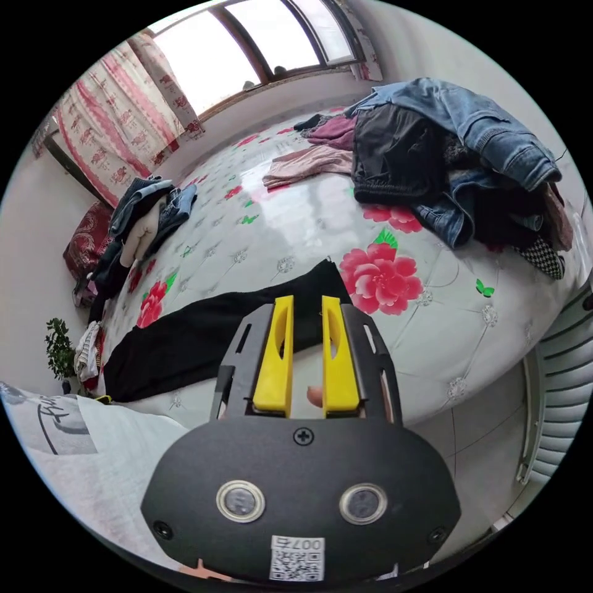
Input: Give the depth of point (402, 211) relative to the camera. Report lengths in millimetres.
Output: It's about 275 millimetres away.
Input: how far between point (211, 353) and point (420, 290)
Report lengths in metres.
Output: About 0.355 metres.
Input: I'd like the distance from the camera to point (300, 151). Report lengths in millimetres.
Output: 475 millimetres or so.
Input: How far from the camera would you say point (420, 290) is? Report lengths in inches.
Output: The camera is 8.4 inches from point (420, 290).
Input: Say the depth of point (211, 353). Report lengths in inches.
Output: That's 11.0 inches.
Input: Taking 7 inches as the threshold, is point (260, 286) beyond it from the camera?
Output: yes
